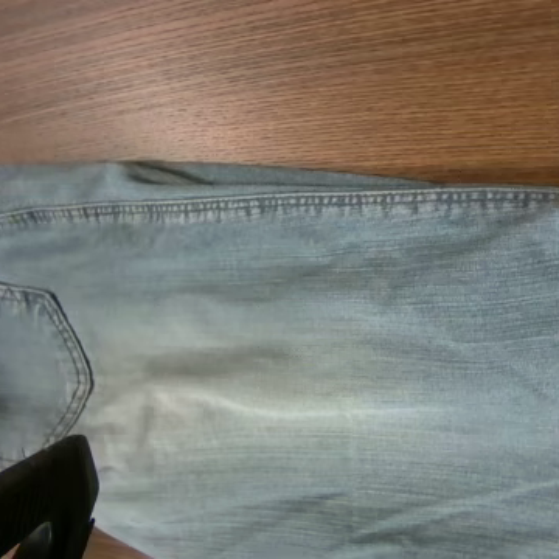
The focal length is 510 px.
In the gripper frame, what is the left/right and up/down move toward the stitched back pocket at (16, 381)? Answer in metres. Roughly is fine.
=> left 0.23 m, down 0.13 m
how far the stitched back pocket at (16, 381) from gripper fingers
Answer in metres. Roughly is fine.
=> 0.34 m
